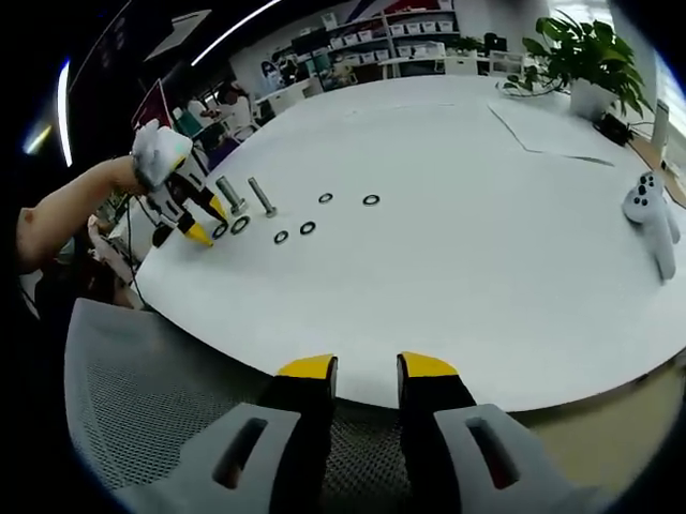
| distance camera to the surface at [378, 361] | 14.2 cm |
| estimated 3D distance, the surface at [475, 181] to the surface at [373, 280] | 17.0 cm |
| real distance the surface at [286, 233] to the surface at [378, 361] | 18.0 cm |
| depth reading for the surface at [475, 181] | 22.7 cm |
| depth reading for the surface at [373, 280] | 18.5 cm |
